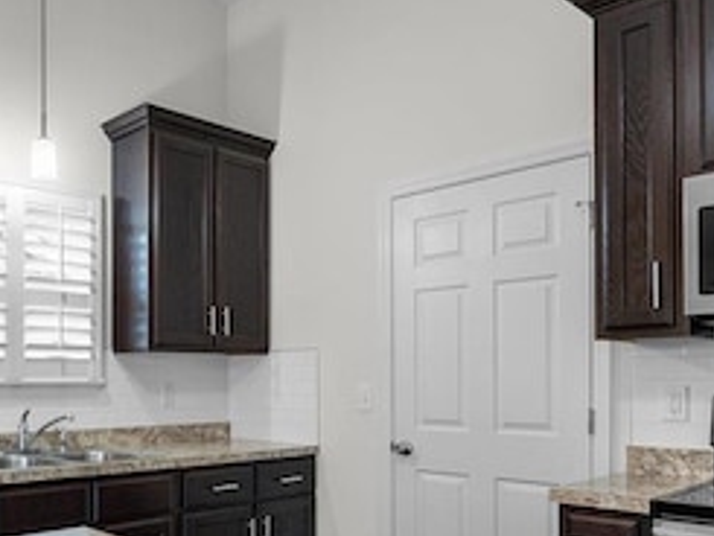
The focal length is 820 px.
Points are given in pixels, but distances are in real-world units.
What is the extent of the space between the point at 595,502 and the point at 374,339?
1.53 m

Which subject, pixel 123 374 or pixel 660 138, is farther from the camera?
pixel 123 374

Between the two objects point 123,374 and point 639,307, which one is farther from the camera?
point 123,374

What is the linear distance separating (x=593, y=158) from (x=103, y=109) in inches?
88.0

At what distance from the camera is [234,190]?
166 inches

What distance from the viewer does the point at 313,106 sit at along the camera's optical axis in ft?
14.3

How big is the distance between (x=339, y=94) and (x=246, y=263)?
933 mm

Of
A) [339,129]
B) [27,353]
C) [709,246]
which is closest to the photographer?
[709,246]

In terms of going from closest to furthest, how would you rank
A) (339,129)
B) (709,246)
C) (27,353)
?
(709,246) → (27,353) → (339,129)

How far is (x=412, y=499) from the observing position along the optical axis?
146 inches

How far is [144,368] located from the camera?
13.3 feet

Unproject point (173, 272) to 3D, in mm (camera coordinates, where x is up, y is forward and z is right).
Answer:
(-20, 3852, -884)

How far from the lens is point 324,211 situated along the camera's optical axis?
4219 millimetres

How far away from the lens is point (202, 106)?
463cm

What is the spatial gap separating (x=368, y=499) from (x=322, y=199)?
1.49 m

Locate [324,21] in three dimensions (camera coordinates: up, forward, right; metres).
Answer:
(1.21, 4.37, -0.21)

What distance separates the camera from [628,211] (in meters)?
2.96

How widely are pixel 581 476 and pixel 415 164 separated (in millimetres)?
1506

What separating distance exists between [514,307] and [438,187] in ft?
2.06

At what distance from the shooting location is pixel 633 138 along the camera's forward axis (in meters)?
2.98

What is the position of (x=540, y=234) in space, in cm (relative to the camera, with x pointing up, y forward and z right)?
(11, 349, 66)

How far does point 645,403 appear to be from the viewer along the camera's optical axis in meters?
3.16
